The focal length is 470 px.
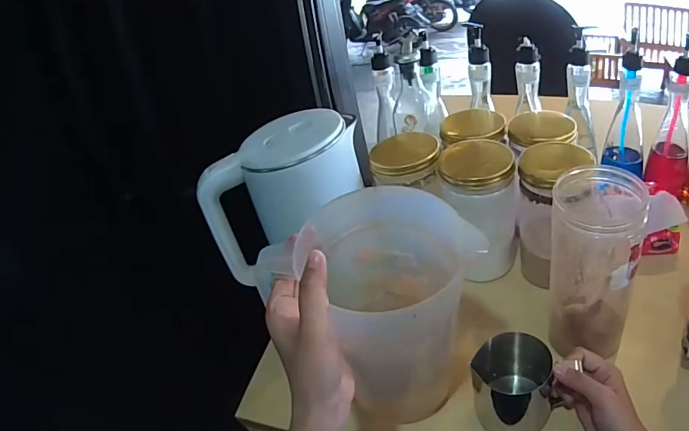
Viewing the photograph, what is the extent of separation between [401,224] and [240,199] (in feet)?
0.737

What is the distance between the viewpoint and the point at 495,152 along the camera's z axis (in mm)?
505

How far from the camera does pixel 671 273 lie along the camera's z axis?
0.496 metres

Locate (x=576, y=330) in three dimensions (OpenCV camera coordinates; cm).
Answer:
(23.6, 11.8, 42.4)

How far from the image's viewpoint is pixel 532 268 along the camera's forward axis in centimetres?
57.2

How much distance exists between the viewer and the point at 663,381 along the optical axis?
1.287ft

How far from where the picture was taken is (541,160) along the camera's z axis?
1.636ft

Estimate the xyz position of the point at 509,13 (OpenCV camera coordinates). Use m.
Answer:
(0.404, -0.565, 1.128)

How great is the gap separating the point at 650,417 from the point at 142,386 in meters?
1.125

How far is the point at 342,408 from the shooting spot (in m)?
0.312

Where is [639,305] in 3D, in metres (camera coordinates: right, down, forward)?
(0.360, 0.108, 0.482)

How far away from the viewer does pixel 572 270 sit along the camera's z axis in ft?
1.239

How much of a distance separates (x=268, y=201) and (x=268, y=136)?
0.075m

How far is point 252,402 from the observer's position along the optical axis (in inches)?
20.90

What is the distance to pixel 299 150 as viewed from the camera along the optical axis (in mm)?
516
